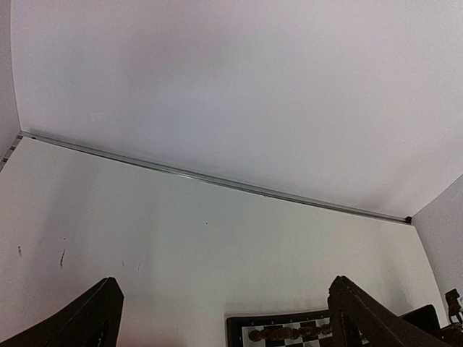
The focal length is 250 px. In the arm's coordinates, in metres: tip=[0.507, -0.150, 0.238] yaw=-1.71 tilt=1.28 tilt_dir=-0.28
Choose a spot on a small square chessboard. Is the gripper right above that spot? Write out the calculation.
Small square chessboard: at (240, 327)
Where the gripper would land: (146, 339)
Gap right in the picture ≈ 0.115 m
Gap up in the picture ≈ 0.027 m
Picture right, in the arm's axes = (cos(yaw), sin(yaw)) = (cos(-1.71), sin(-1.71)) = (-0.139, -0.990)
Picture up, in the arm's axes = (-sin(yaw), cos(yaw)) = (0.990, -0.139)
Move = gap right * picture right + gap up * picture up = 0.115 * (-0.139, -0.990) + 0.027 * (0.990, -0.139) = (0.011, -0.118) m
New position = tip + move = (0.507, -0.150) + (0.011, -0.118) = (0.518, -0.268) m
Distance to move = sqrt(0.011^2 + (-0.118)^2) = 0.119 m
Lined up (within 0.02 m)? 0.119 >= 0.02, so no
